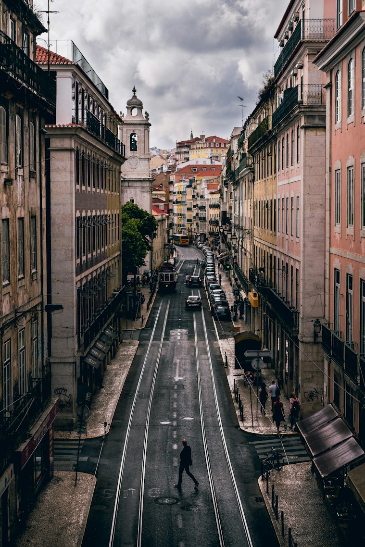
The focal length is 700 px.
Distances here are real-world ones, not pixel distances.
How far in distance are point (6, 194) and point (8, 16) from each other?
19.9ft

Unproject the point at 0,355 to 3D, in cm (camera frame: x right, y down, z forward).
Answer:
(-532, 240, 2052)

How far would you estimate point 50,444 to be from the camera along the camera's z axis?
84.0ft

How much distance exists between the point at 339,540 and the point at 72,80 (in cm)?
2208

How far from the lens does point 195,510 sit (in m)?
22.6

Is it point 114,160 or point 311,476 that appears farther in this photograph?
point 114,160

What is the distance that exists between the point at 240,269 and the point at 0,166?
53.0 meters

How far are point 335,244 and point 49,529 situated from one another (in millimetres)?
13721

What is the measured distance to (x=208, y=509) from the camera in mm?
22735

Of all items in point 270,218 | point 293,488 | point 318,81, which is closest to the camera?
point 293,488

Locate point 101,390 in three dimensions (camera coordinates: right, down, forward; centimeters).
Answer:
(-436, 632, 3806)

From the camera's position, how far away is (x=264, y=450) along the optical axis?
93.5 feet

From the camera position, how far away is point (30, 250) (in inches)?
998

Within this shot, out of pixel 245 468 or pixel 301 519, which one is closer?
pixel 301 519

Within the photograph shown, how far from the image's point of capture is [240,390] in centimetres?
3836

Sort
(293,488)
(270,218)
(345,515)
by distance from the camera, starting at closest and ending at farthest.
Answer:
(345,515)
(293,488)
(270,218)

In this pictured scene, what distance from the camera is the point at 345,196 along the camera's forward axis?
24.3 meters

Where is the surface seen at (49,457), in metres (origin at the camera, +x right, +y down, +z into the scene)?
(-4.79, 6.63, 25.40)

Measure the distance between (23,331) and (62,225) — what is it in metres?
8.30

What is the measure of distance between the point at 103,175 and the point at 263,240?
13366mm

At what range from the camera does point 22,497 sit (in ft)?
72.9

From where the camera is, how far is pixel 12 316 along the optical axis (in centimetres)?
2208

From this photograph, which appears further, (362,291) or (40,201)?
(40,201)
